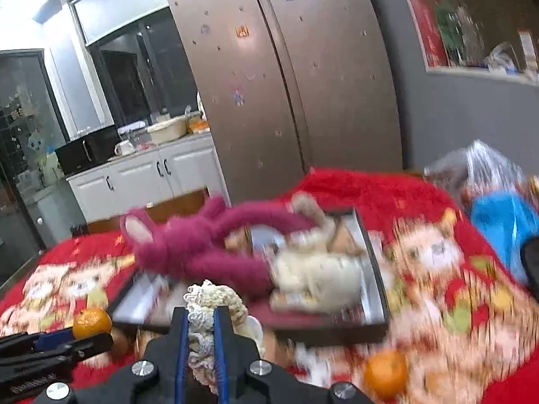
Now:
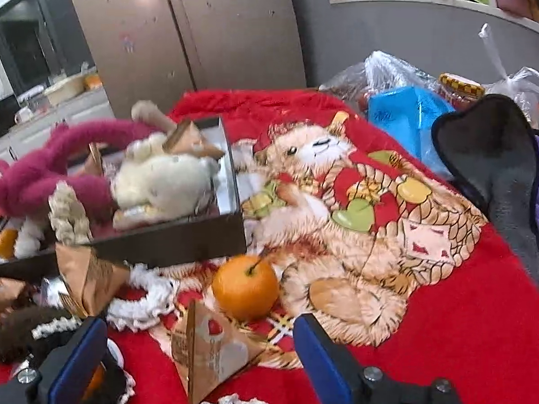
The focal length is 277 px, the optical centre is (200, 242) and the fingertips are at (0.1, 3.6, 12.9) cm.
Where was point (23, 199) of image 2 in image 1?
[187, 267]
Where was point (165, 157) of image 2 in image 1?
[329, 256]
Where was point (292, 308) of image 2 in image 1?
[413, 391]
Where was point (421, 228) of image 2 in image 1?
[502, 331]
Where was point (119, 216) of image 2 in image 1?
[278, 299]
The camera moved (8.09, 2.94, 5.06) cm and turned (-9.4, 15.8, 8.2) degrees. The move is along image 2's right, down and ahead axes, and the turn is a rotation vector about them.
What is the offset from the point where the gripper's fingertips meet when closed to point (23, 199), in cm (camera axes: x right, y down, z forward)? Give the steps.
Match in image 1: (187, 267)
Lens distortion: too large to triangulate
Depth by eye ≈ 23.2 cm
Right of the camera ≈ -17.7 cm
Down from the camera ≈ -4.3 cm
From the fingertips = (right, down, depth) - fingertips = (-17.7, -4.3, 23.2) - (0.1, 3.6, 12.9) = (-17.8, -7.9, 10.3) cm
Would closing now pinch that exact spot? no
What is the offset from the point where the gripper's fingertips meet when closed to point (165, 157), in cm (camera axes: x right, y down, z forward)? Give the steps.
Match in image 1: (329, 256)
Lens distortion: too large to triangulate
Depth by eye ≈ 21.7 cm
Right of the camera ≈ -2.9 cm
Down from the camera ≈ -6.9 cm
From the fingertips = (right, down, depth) - fingertips = (-2.9, -6.9, 21.7) - (0.1, 3.6, 12.9) = (-3.0, -10.5, 8.8) cm
Would closing now pinch that exact spot? no
